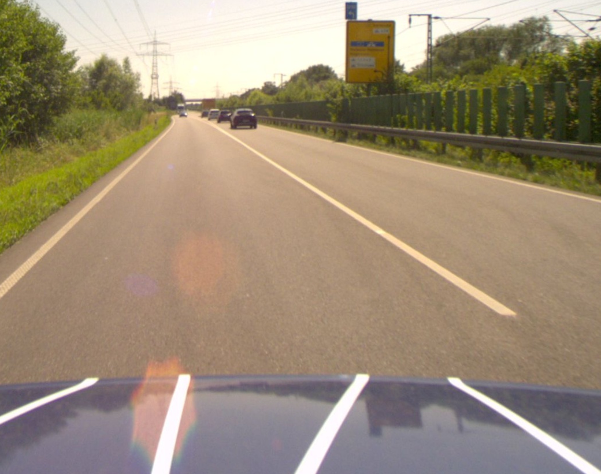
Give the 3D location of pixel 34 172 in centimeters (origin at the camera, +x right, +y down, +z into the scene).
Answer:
(-710, -156, 1307)

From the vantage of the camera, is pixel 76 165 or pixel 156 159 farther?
pixel 156 159

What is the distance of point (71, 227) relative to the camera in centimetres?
729

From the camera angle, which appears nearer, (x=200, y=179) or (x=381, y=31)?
(x=200, y=179)

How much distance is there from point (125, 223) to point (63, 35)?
20349 millimetres

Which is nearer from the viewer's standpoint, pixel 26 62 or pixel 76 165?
pixel 76 165

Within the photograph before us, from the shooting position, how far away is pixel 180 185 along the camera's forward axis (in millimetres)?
11216

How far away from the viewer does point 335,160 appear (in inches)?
651

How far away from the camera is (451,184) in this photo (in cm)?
1182

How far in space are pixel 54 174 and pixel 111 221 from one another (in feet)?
21.5

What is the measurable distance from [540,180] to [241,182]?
600 cm

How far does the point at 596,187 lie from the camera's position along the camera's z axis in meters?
11.2

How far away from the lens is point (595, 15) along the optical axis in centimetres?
3950

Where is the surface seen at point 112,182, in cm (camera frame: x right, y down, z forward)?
(-434, -117, 1166)

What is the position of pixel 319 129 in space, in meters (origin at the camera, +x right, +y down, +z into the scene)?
(1.07, -6.45, 32.30)

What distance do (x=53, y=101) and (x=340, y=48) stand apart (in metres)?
14.7

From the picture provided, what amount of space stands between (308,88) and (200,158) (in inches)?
1374

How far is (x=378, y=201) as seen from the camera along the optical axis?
381 inches

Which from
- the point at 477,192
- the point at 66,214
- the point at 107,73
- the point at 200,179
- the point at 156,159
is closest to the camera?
the point at 66,214

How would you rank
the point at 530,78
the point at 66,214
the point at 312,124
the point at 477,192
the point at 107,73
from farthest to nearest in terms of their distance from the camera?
the point at 107,73, the point at 312,124, the point at 530,78, the point at 477,192, the point at 66,214

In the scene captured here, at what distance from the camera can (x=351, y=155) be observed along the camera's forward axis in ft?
58.9

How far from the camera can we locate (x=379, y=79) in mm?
26936

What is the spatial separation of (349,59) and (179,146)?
33.4 feet
